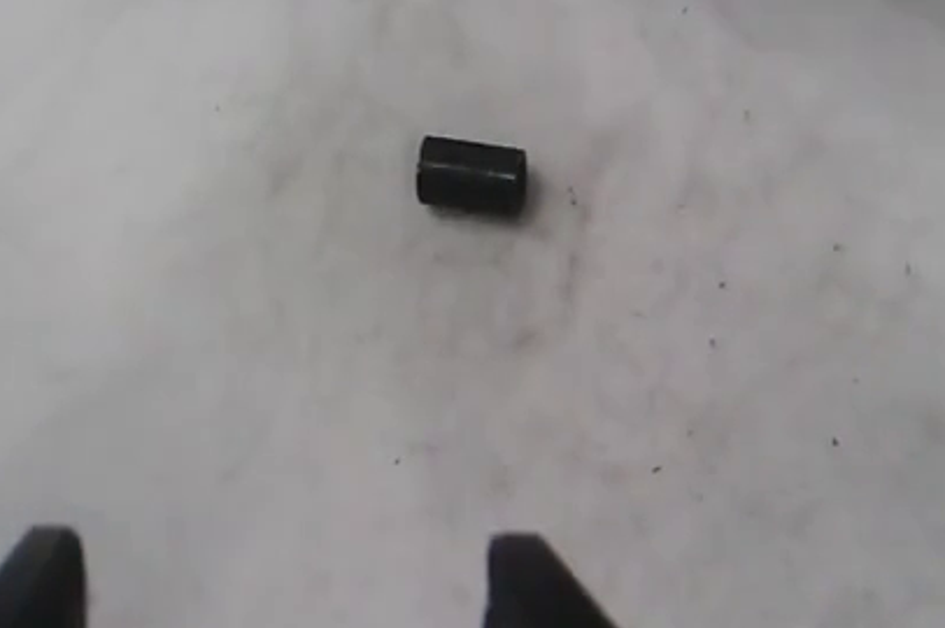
[INFO] width of the loose sleeve at [473, 177] in scene (mm): 20
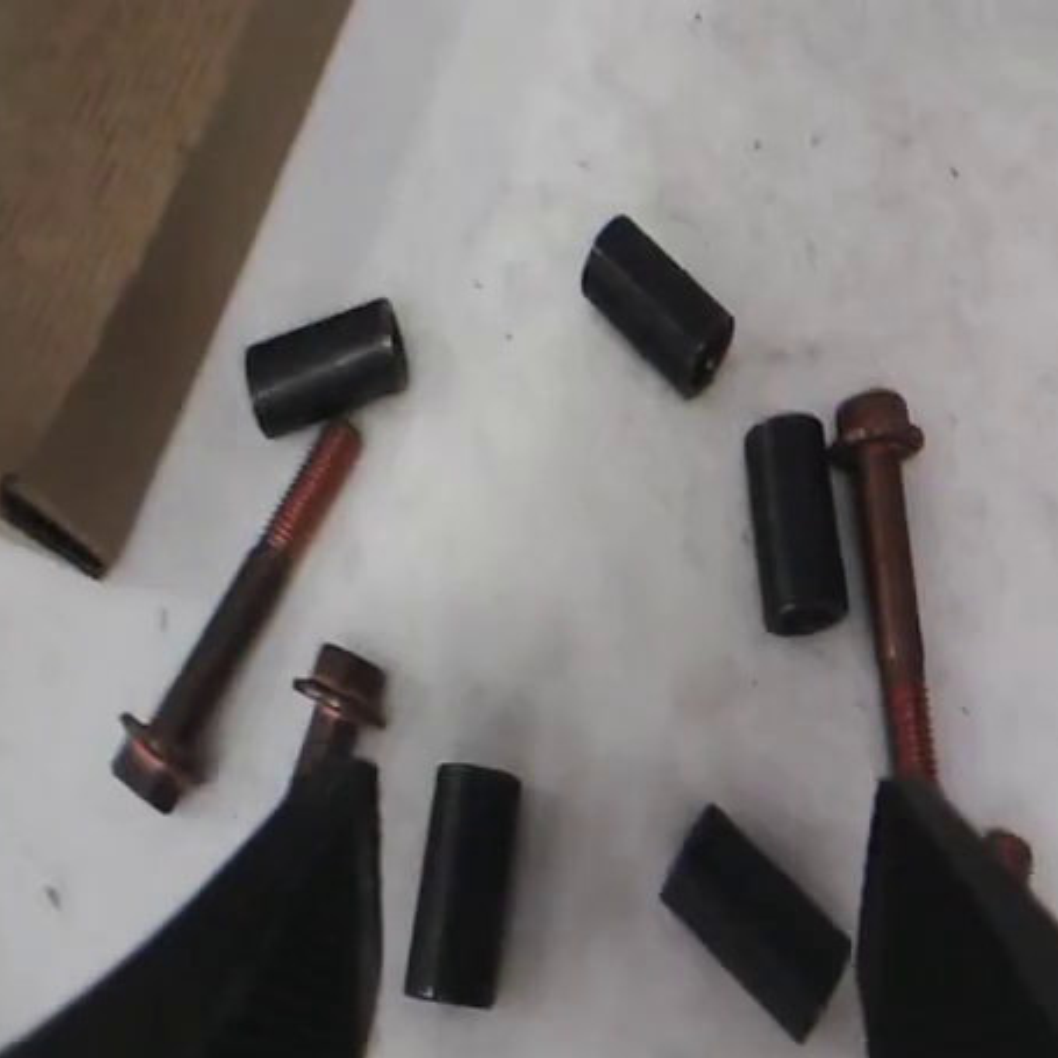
[INFO] width of the sleeves at [796, 524] in scene (mm): 15
